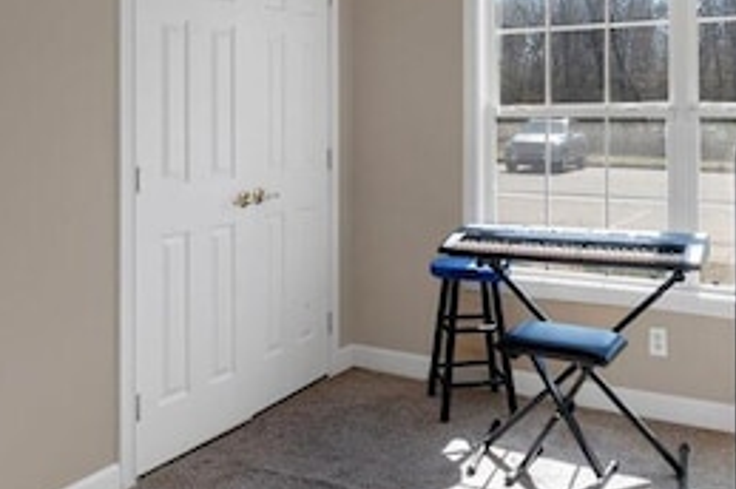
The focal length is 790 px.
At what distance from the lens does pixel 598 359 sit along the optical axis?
2.79 m

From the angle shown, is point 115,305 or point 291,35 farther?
point 291,35

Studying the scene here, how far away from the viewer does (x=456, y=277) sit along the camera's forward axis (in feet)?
11.8

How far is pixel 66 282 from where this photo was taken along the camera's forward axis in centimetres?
278

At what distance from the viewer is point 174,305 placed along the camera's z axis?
10.7 ft

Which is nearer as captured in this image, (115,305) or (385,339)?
(115,305)

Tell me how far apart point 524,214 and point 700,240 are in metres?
1.03

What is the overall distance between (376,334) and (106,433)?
1637 mm

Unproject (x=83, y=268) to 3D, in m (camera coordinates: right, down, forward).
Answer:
(-0.98, 0.06, 2.84)

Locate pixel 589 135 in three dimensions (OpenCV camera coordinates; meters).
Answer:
(1.05, -0.53, 3.65)

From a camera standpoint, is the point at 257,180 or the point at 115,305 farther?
the point at 257,180

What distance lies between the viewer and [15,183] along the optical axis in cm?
256

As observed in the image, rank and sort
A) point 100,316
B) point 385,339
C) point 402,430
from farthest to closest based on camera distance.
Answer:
point 385,339 → point 402,430 → point 100,316

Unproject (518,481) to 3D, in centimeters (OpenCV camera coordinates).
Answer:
(56, 83, 306)

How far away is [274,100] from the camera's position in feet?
12.0

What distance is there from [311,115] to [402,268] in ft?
3.06

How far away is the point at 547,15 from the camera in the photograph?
368cm

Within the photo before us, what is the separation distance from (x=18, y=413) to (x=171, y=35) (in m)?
1.43

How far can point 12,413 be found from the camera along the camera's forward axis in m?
2.66

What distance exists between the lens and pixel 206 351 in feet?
11.3

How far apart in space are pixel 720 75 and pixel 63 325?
278 cm

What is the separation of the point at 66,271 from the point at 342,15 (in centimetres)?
200

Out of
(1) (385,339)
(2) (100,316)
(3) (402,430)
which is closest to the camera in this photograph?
(2) (100,316)
